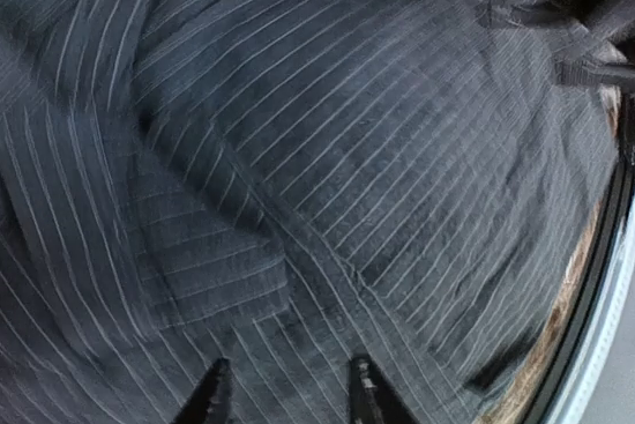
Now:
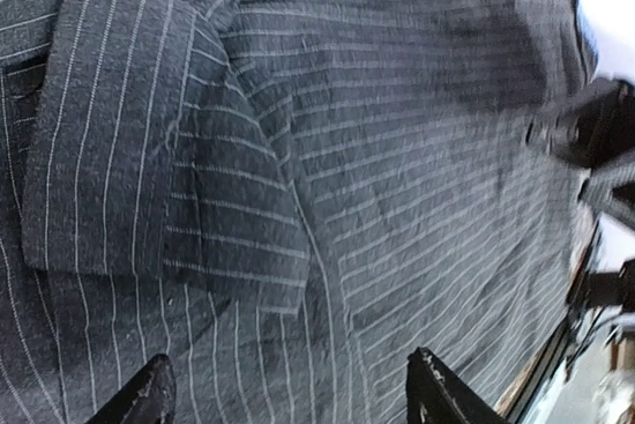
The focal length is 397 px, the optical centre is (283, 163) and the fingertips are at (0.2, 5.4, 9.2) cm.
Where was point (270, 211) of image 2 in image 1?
[217, 253]
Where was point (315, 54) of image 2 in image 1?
[227, 59]
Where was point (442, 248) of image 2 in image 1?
[440, 164]
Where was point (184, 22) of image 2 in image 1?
[88, 133]
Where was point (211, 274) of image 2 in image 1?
[193, 322]
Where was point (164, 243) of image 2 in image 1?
[153, 315]
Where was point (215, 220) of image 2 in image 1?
[178, 283]
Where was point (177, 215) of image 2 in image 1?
[151, 292]
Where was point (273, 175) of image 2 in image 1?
[207, 227]
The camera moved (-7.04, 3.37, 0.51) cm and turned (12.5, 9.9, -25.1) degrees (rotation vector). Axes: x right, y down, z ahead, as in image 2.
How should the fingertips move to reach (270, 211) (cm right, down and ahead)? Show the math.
Same point in image 1: (217, 253)
Lens distortion: small
With the camera's turn undone = (217, 253) rotated by (-12.5, -9.9, 25.1) degrees = (81, 297)
Shift in x = 81 - 270 = -189 px
Pixels from centre = 81 - 283 = -202 px
Depth = (focal length * move right - pixels from centre * move ahead) / shift = (397 * (-7.04) - (-202) * 0.51) / (-189) = (-2794.88 - (-103.02)) / (-189) = -2691.86 / (-189) = 14.2 cm
Right of the camera = (x - centre x) * depth / focal length = (270 - 283) * 14.2 / 397 = -0.5 cm
Down from the camera = (y - centre y) * depth / focal length = (211 - 163) * 14.2 / 397 = 1.7 cm
Offset = (right, down, depth) - fingertips = (-0.5, 1.7, 14.2) - (0.2, 5.4, 9.2) = (-0.7, -3.7, 5.0) cm
Between the fingers? no
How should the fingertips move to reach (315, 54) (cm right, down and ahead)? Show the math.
Same point in image 1: (227, 59)
Lens distortion: small
With the camera's turn undone = (227, 59) rotated by (-12.5, -9.9, 25.1) degrees = (191, 115)
Shift in x = 191 - 315 = -124 px
Pixels from centre = 191 - 283 = -92 px
Depth = (focal length * move right - pixels from centre * move ahead) / shift = (397 * (-7.04) - (-92) * 0.51) / (-124) = (-2794.88 - (-46.92)) / (-124) = -2747.96 / (-124) = 22.2 cm
Right of the camera ~ 1.9 cm
Down from the camera ~ -6.2 cm
Offset = (right, down, depth) - fingertips = (1.9, -6.2, 22.2) - (0.2, 5.4, 9.2) = (1.7, -11.6, 13.0) cm
Between the fingers? no
